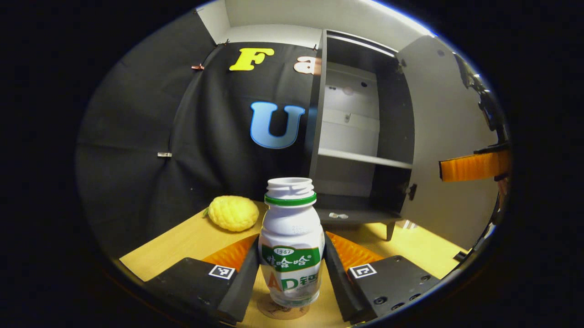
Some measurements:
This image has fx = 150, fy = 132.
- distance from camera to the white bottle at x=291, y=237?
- 0.095 m
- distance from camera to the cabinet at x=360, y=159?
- 0.372 m
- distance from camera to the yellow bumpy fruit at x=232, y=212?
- 0.426 m
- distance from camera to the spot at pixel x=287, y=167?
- 0.839 m
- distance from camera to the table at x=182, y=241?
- 0.289 m
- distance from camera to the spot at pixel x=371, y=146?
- 0.646 m
